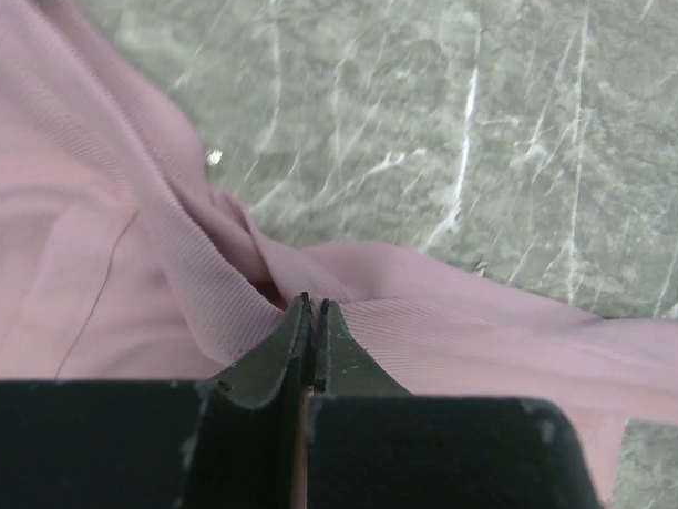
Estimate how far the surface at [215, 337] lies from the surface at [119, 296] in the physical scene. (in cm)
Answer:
Approximately 4.8 cm
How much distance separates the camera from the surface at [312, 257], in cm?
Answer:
Approximately 21.8 cm
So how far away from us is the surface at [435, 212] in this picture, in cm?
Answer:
Approximately 26.3 cm
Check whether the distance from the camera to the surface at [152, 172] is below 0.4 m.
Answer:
Yes
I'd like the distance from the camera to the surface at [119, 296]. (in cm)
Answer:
Approximately 17.8 cm
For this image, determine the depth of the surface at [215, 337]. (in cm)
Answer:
Approximately 16.4 cm
